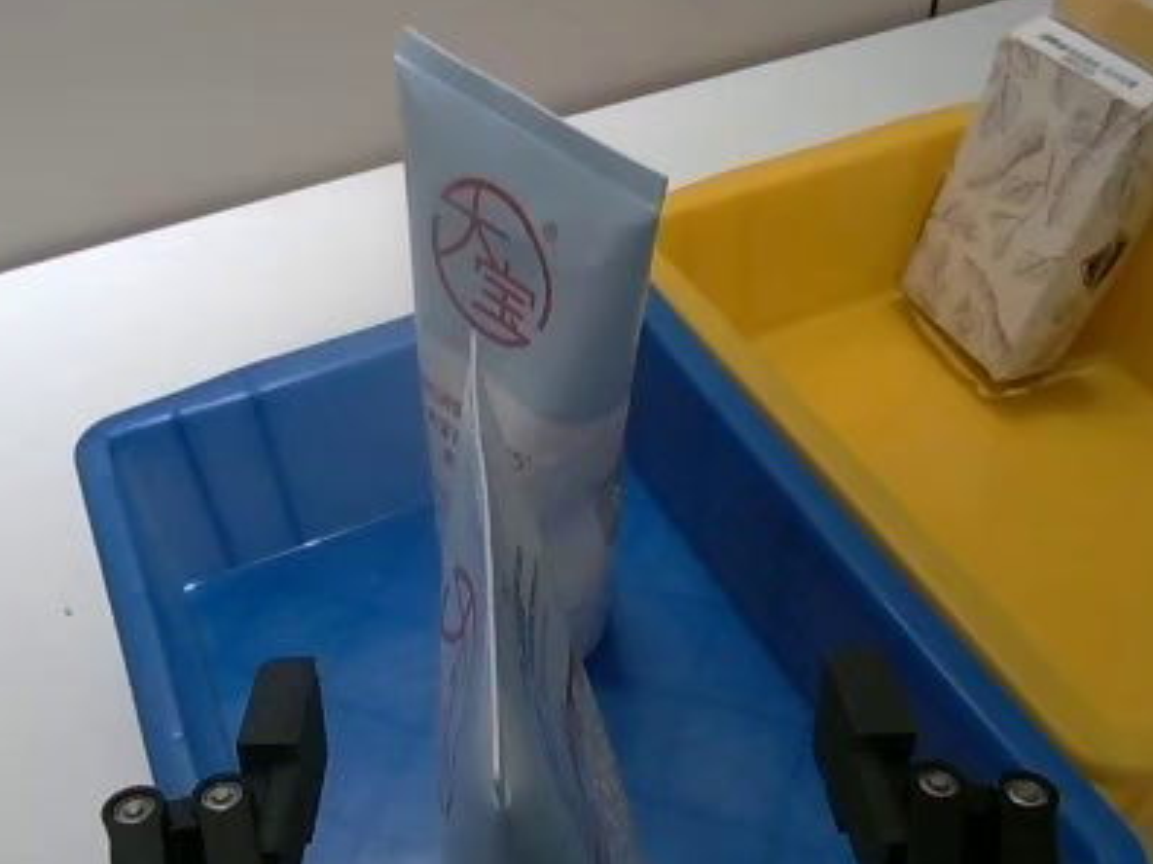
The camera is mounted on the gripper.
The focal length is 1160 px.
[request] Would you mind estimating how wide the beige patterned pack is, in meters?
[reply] 0.070 meters.
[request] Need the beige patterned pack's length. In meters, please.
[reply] 0.108 meters.
